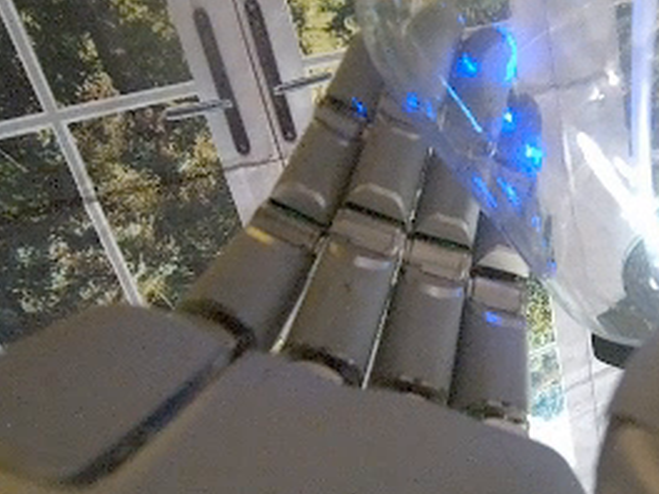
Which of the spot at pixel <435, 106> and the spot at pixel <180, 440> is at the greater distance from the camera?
the spot at pixel <435, 106>
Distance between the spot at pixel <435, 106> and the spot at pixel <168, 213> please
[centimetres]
about 52.5 cm
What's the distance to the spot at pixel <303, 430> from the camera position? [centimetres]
about 6.9 cm
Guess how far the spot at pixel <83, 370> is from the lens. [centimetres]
about 7.4 cm
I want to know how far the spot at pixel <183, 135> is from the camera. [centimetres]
about 59.0 cm
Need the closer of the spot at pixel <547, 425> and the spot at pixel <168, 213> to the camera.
the spot at pixel <168, 213>
